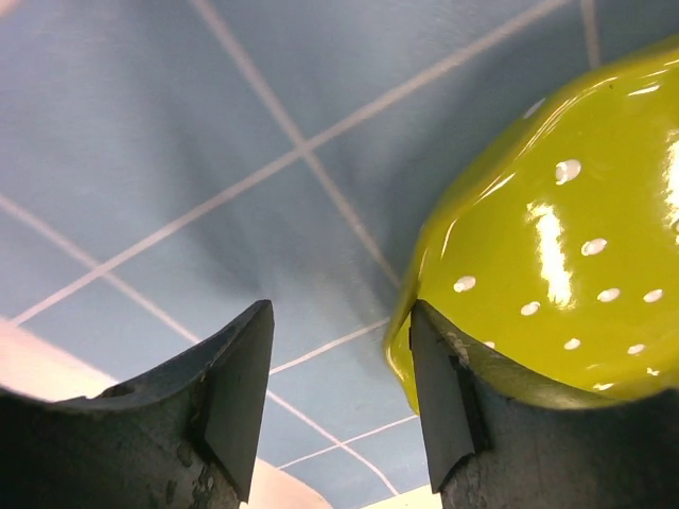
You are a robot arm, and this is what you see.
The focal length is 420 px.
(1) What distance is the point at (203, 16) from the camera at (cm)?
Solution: 9.4
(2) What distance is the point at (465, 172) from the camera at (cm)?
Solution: 12.9
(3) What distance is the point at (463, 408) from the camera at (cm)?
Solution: 7.9
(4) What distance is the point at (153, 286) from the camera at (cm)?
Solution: 14.6
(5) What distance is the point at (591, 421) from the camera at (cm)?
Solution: 4.3
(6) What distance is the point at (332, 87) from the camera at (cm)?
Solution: 10.8
